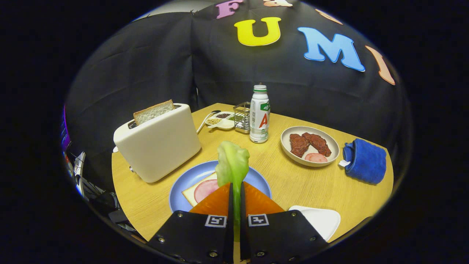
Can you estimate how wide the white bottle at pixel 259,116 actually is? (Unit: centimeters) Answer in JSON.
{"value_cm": 5.9}
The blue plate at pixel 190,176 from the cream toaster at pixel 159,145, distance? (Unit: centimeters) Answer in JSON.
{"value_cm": 11.9}
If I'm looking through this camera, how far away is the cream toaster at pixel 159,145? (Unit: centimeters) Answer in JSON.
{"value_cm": 24.5}
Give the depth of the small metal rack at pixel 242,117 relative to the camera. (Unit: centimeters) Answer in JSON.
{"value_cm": 45.4}
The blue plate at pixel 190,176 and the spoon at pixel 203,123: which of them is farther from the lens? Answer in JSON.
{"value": "spoon"}
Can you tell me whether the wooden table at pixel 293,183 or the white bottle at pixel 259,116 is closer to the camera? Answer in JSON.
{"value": "wooden table"}
